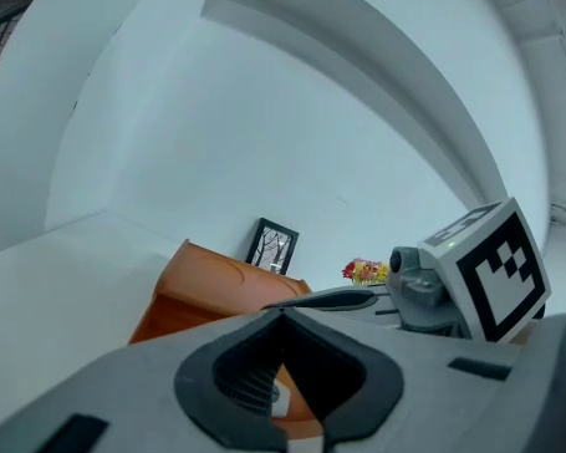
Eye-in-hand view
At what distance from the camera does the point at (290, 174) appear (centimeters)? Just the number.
46.3

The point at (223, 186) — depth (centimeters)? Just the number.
42.8

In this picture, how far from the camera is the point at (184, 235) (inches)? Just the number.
16.9

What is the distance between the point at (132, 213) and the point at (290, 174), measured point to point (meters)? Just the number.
0.407

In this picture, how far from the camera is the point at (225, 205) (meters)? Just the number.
0.441

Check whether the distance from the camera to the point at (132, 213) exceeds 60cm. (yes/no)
no

